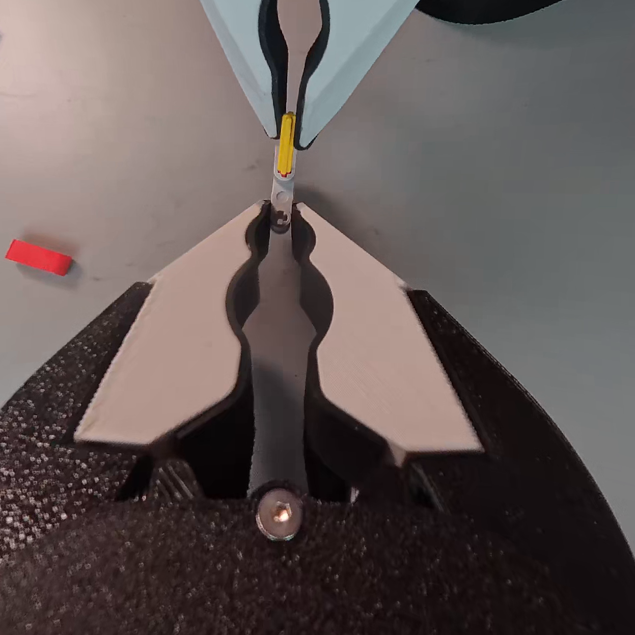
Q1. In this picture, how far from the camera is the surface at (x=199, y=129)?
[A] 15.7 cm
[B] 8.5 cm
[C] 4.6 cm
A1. [A]

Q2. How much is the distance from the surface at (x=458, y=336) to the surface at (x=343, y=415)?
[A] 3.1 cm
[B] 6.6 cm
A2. [A]

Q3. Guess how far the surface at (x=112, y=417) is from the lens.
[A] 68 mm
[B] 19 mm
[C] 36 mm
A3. [A]

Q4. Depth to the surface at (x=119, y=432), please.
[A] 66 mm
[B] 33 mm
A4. [A]

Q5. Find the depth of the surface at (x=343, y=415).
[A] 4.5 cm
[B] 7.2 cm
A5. [B]

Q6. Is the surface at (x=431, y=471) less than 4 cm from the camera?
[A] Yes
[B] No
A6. [B]

